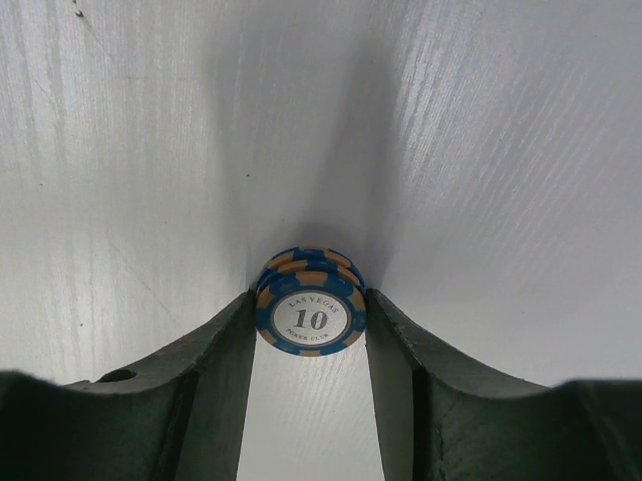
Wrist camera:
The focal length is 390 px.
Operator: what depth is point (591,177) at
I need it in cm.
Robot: That's 12.2 centimetres.
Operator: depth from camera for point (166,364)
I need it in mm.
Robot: It's about 79 millimetres away.
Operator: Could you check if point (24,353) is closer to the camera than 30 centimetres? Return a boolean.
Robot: true
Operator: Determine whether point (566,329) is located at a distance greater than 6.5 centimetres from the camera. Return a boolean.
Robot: true
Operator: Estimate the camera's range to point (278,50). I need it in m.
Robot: That's 0.101 metres.
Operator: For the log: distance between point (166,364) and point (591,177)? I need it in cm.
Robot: I get 13.2 centimetres.
